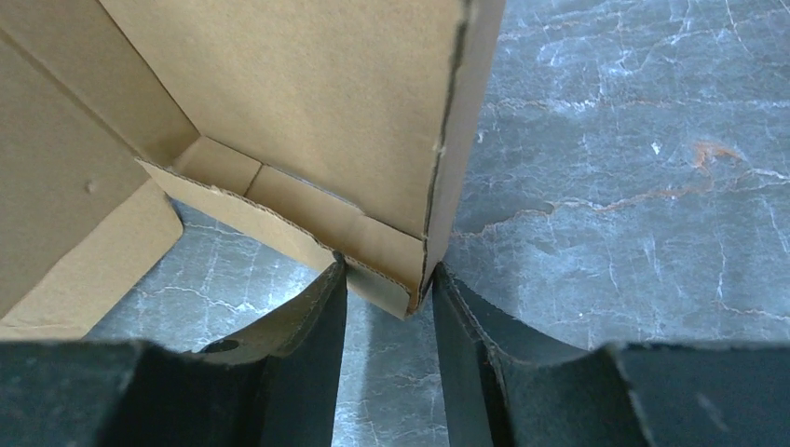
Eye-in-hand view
If air were blown at the cardboard strip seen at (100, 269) from the outside inward toward the photo's middle, which way would the cardboard strip be pushed, right or left?
Answer: Right.
Assuming x increases rightward, does the cardboard strip have a smaller x-coordinate than the image's centre pixel?
Answer: Yes.
